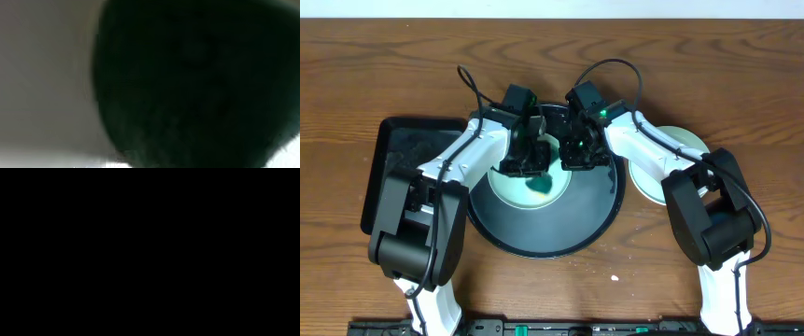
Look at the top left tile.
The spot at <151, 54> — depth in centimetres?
About 8.1 cm.

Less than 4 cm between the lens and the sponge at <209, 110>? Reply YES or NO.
NO.

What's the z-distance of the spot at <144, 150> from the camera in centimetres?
About 8.2 cm.

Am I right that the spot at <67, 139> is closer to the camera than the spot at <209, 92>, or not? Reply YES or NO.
NO.

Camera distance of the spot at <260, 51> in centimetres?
About 7.5 cm.

